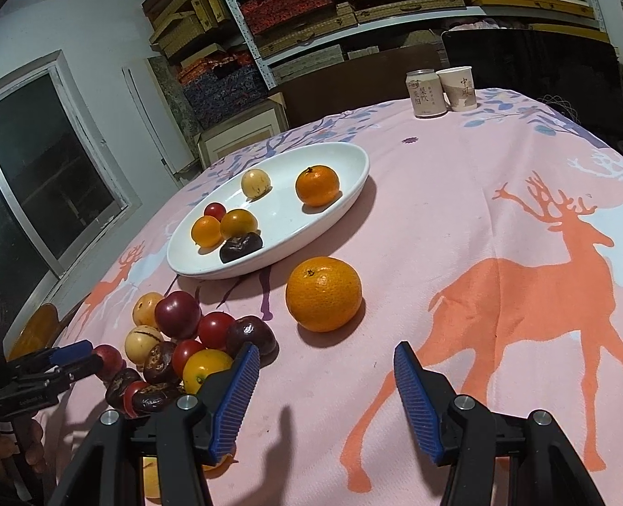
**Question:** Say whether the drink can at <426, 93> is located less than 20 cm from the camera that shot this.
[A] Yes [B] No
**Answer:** B

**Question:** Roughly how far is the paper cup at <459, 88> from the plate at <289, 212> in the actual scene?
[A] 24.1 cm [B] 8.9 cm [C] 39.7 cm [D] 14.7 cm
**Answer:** C

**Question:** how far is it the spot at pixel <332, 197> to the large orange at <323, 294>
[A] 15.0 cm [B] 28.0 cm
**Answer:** A

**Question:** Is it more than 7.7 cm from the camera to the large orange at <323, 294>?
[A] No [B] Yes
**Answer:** B

